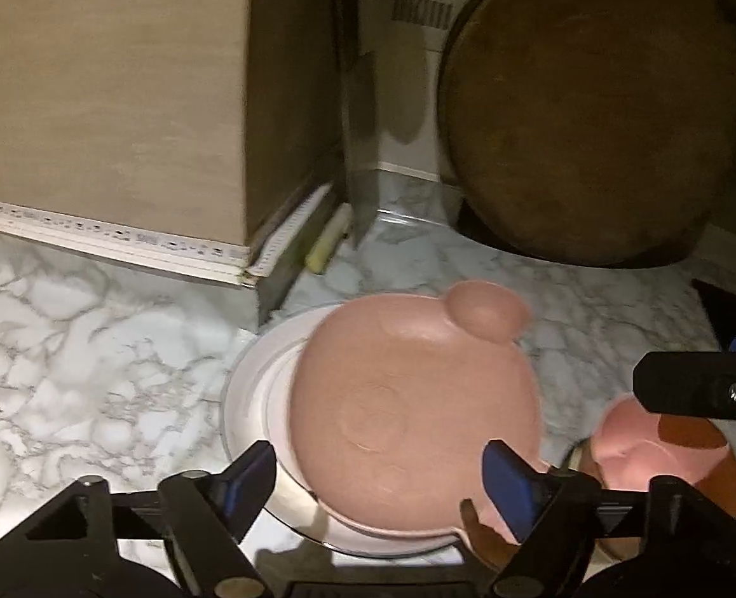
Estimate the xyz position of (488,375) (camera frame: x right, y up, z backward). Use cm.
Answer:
(8.7, -5.5, -33.4)

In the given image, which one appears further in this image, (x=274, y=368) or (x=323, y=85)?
(x=323, y=85)

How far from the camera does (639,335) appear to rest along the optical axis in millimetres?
463

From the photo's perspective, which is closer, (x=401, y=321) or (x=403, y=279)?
(x=401, y=321)

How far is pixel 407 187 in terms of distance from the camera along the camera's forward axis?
55.4 centimetres

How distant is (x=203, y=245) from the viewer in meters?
0.36

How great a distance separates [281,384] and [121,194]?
207 millimetres

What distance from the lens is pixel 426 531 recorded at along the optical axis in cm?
22.1

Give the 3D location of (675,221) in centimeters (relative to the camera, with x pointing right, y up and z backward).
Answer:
(38.0, 10.4, -49.9)

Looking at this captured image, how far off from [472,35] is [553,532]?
409 millimetres

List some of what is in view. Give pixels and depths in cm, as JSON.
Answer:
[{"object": "round wooden board", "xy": [589, 103], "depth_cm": 40.7}, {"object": "white plate", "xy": [249, 383], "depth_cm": 31.5}, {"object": "pink bear-shaped plate", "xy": [414, 415], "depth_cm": 31.9}, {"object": "marble counter", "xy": [68, 357], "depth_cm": 34.6}]

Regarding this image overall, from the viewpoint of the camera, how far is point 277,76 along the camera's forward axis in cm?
31.8

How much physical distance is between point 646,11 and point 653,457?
39.3 cm

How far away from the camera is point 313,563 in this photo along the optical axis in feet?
0.83

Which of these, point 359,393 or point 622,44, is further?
point 622,44

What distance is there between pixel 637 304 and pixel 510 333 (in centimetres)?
26.8

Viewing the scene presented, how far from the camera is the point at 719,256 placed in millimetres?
624

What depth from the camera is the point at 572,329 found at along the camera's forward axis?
1.490 feet
